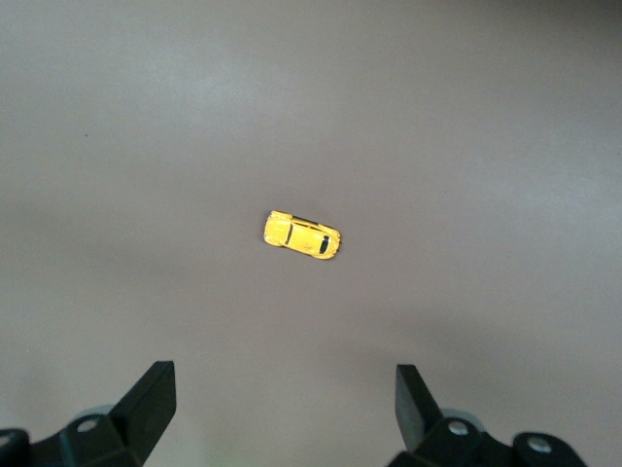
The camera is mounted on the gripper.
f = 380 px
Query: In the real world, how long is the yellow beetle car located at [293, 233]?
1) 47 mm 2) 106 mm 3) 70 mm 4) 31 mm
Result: 2
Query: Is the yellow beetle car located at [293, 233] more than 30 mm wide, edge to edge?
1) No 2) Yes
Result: 2
